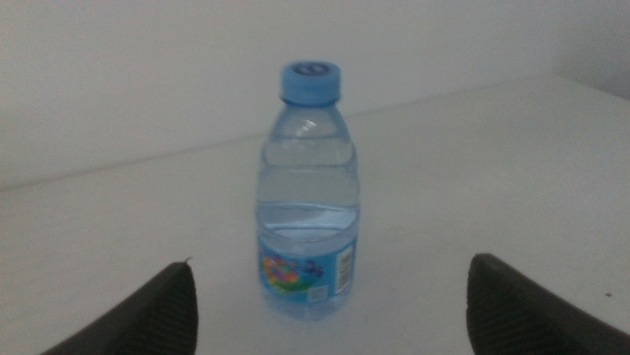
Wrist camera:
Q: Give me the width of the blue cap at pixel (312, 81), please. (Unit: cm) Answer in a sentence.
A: A gripper closing on the blue cap at pixel (312, 81) needs an opening of about 2.9 cm.
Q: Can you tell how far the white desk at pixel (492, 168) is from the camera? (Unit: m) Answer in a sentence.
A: The range from the camera to the white desk at pixel (492, 168) is 0.457 m.
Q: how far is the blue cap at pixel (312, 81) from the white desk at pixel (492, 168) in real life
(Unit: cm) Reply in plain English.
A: Straight-line distance, the white desk at pixel (492, 168) to the blue cap at pixel (312, 81): 30.7 cm.
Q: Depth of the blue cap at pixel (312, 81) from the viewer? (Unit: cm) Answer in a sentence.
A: Relative to the camera, the blue cap at pixel (312, 81) sits at a depth of 21.0 cm.
